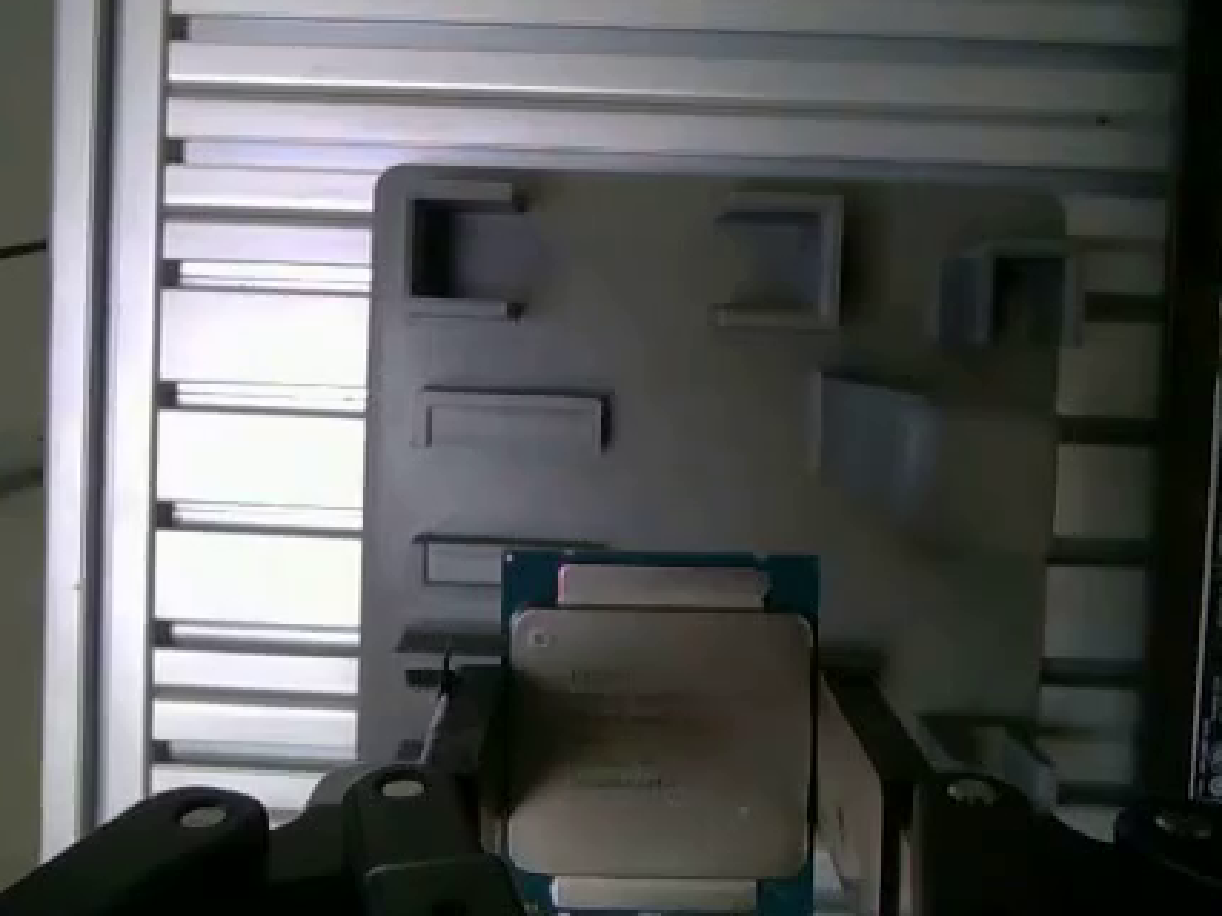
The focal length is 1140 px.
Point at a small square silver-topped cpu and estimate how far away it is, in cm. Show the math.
Position in the image: (662, 722)
Edges: (659, 611), (659, 877)
Size in pixels = 877 - 611 = 266 px
Actual size ~ 3.7 cm
Distance = focal length * actual size / size in pixels = 1140 * 3.7 / 266 = 15.9 cm
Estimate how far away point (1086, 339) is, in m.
0.360
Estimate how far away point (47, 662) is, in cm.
37.1
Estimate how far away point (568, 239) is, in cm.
35.7
